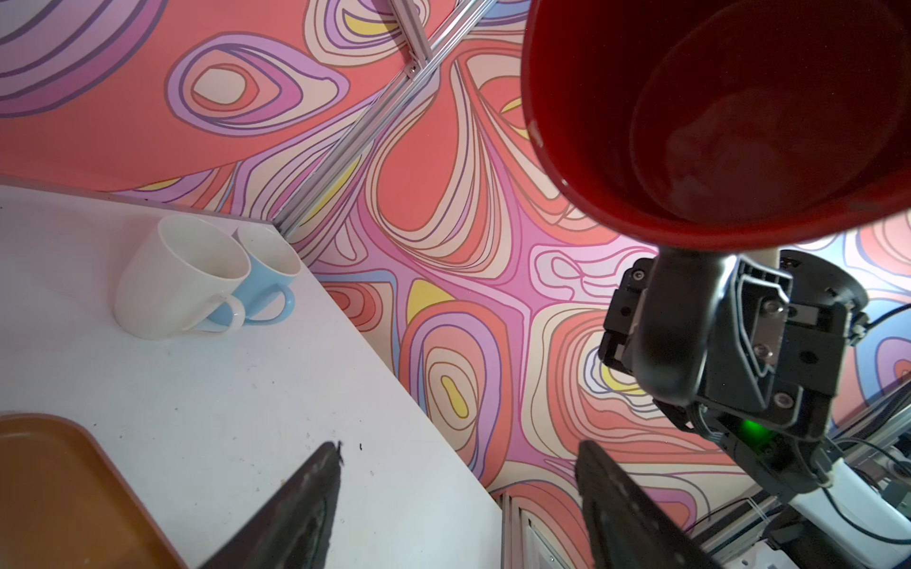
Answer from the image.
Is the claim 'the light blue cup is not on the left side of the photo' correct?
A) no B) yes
A
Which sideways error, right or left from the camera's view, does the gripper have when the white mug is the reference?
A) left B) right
B
